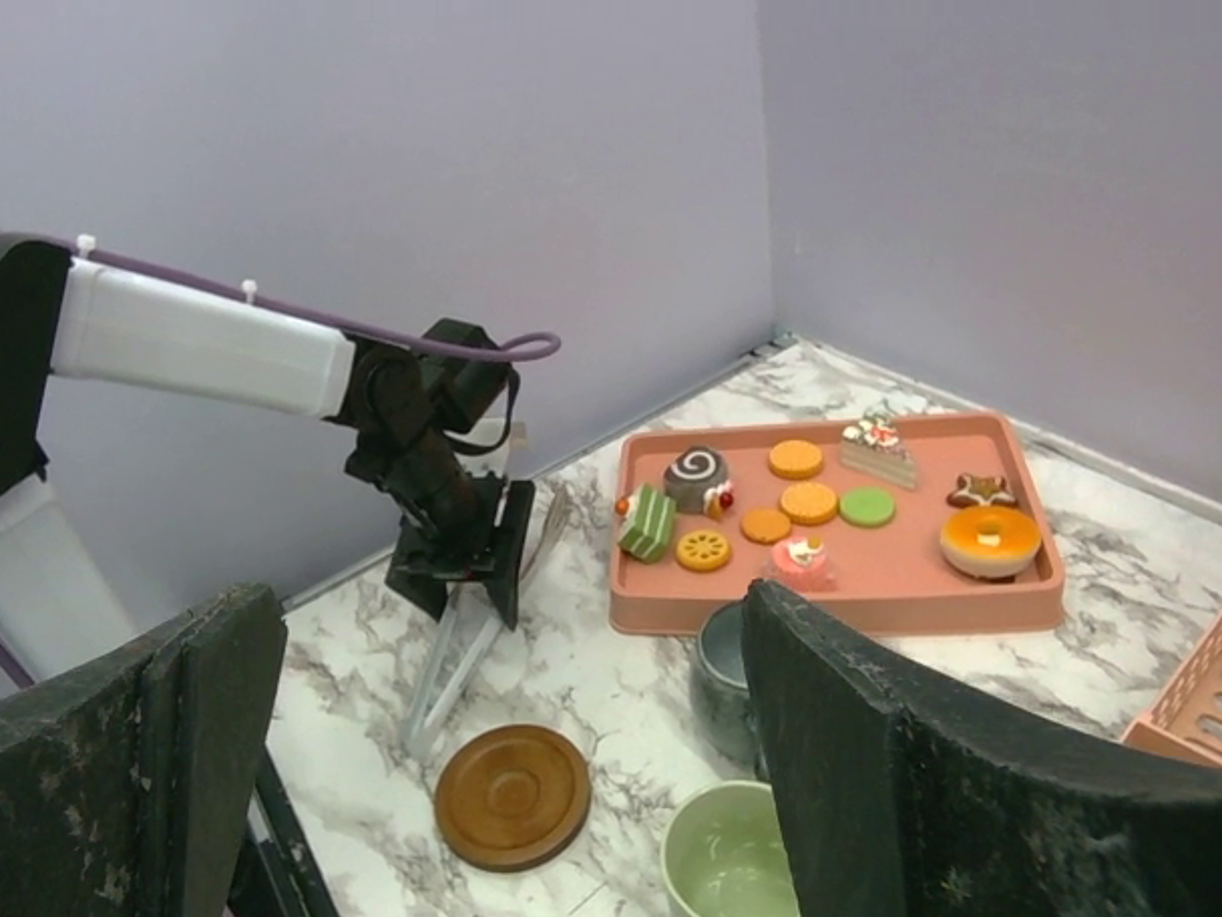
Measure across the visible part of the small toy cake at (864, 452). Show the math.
Physical size ≈ 5.5 cm
Edges: (841, 452), (907, 452)
Size in pixels = 907 - 841 = 66 px
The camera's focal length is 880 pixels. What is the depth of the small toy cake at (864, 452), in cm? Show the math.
Distance = focal length × physical size / size in pixels = 880 × 5.5 / 66 = 73.3 cm
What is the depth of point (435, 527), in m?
0.641
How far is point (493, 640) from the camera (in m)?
0.704
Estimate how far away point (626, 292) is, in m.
0.920
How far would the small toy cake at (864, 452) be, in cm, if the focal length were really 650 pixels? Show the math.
Distance = focal length × physical size / size in pixels = 650 × 5.5 / 66 = 54.2 cm
